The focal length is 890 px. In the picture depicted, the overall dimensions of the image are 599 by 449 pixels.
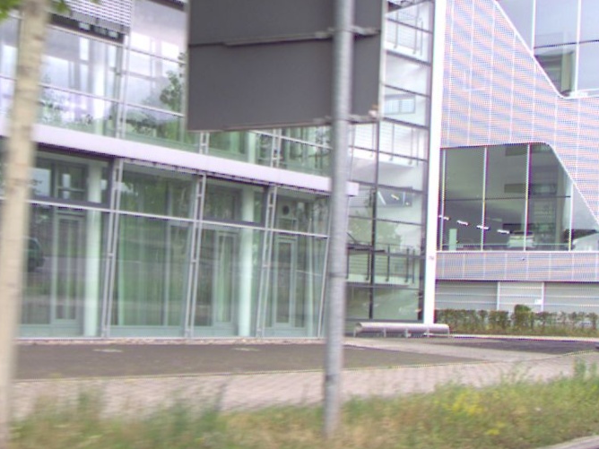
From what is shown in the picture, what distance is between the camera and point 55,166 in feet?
63.7

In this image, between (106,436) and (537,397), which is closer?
(106,436)

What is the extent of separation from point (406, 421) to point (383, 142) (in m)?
26.6

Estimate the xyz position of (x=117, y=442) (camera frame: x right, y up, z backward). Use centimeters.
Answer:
(-127, -148, -612)

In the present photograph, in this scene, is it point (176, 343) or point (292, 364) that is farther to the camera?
point (176, 343)

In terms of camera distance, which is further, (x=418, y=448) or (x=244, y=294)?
(x=244, y=294)

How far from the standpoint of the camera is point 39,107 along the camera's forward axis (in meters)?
6.01

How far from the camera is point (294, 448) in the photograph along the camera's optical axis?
304 inches

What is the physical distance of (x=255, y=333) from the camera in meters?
23.2

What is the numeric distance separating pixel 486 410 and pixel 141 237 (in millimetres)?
12619

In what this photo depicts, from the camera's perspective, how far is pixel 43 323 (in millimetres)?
18689

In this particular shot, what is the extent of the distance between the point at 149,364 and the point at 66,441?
704 centimetres

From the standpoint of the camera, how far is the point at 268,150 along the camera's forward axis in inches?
934

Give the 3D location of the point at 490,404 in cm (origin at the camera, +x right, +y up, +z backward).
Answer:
(216, -203, -1090)

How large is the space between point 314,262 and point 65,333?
9573 mm

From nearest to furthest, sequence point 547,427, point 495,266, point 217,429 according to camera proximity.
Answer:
point 217,429, point 547,427, point 495,266

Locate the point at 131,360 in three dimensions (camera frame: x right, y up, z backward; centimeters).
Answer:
(-270, -210, -1415)

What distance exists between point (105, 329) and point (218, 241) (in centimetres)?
477

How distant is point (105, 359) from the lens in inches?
550

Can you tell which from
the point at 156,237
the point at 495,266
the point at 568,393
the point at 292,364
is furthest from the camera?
the point at 495,266

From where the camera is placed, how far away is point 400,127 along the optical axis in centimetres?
3561

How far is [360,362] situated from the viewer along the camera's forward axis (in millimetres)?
16928

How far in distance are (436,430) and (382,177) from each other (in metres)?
26.5
